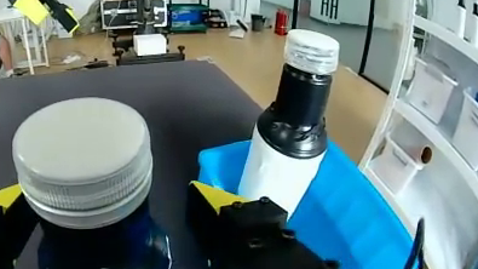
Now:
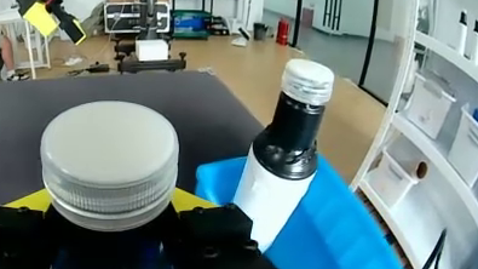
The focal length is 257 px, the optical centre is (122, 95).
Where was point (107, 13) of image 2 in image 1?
[103, 10]
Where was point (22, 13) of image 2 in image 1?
[13, 3]
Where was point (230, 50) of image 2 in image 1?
[228, 42]
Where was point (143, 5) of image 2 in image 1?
[139, 0]
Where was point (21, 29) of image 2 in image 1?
[18, 29]
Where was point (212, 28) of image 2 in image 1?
[210, 21]
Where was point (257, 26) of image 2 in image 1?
[254, 17]
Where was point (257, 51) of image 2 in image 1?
[255, 42]
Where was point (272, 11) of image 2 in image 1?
[270, 2]
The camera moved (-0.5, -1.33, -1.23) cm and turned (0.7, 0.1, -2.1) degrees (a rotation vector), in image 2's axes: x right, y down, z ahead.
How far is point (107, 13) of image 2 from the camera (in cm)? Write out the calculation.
Same point in image 1: (103, 10)
Lens distortion: small
Corrected for the turn = (103, 10) rotated by (-0.7, -0.1, 2.1) degrees = (106, 13)
Shift in x = 106 - 107 = -1 px, too small to triangulate
Estimated depth ~ 350.7 cm
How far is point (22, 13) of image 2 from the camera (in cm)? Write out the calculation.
Same point in image 1: (13, 3)
Lens distortion: too large to triangulate
Estimated depth ~ 28.5 cm
